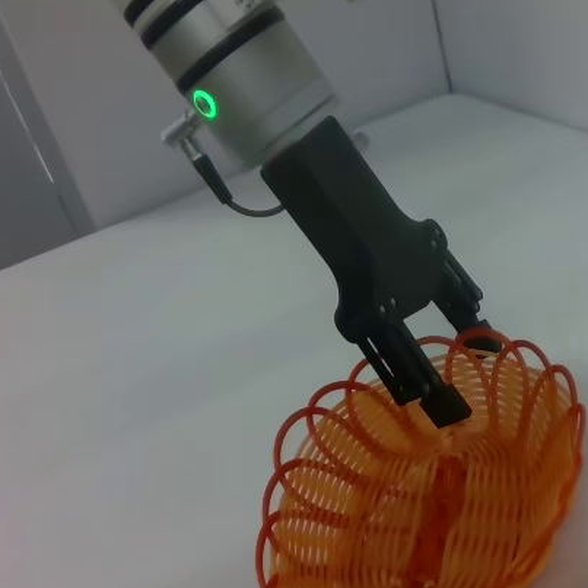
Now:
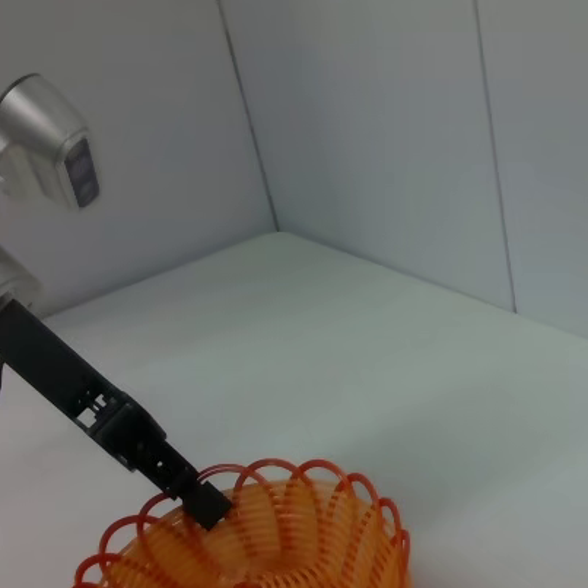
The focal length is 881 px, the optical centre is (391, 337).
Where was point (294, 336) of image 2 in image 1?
[475, 198]
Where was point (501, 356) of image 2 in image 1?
out of view
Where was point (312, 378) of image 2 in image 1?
[498, 240]
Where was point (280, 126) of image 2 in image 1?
out of view
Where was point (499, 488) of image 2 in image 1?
out of view
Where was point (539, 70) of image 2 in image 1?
out of view
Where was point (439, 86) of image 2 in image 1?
out of view
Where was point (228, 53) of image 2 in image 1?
out of view
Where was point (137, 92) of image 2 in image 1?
out of view
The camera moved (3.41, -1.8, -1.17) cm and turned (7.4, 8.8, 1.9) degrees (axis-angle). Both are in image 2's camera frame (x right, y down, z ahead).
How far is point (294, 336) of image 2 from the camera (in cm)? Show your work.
Same point in image 1: (475, 198)
Lens distortion: small
Without the rotation = (475, 198) rotated by (-7.4, -8.8, -1.9) degrees = (336, 313)
Parallax in x = 336 - 294 = 42 px
Pixels from centre = 336 - 391 = -55 px
Depth = (focal length × move right - pixels from centre × move ahead) / parallax = (881 × 3.41 - (-55) × (-1.17)) / 42 = (3004.21 - 64.35) / 42 = 2939.86 / 42 = 70.0 cm
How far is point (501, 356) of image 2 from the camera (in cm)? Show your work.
Same point in image 1: out of view, so can't triangulate
Depth by eye ≈ 60.7 cm
